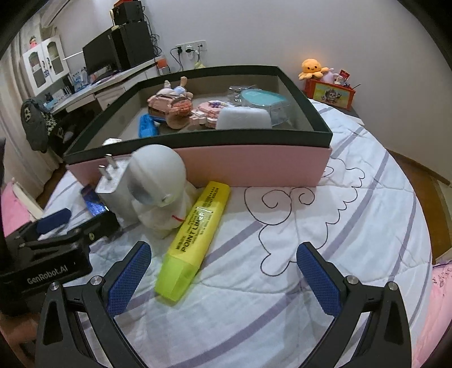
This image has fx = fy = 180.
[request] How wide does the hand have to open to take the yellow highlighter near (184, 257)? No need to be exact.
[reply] 1 in
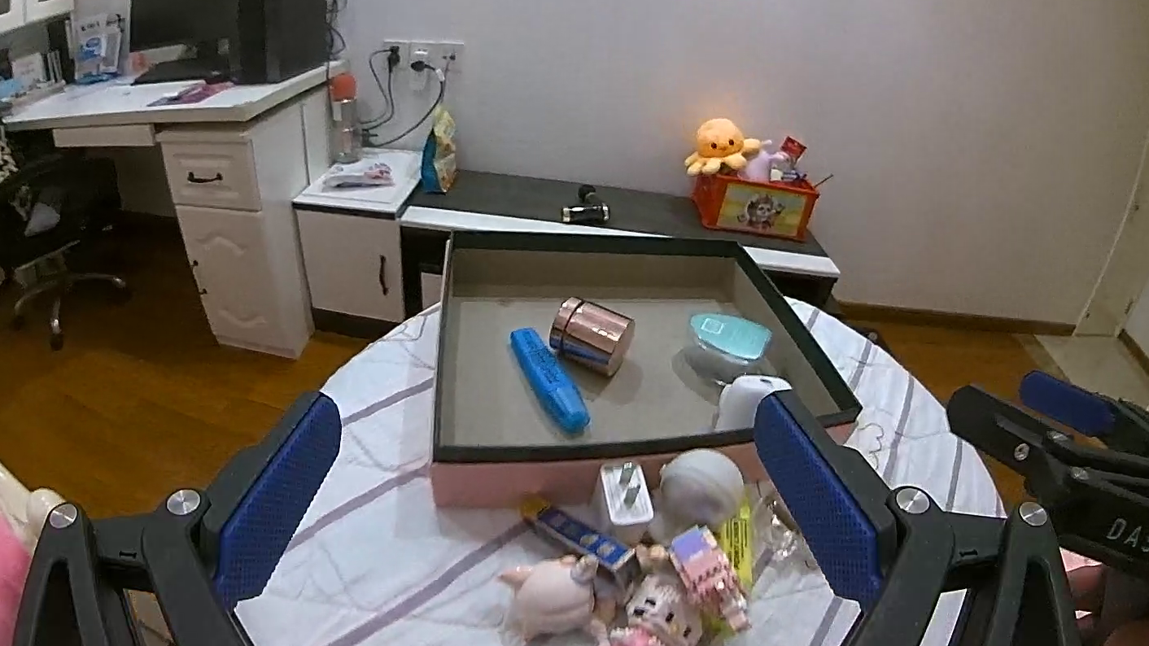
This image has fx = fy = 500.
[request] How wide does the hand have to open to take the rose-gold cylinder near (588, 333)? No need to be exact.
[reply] 2 in
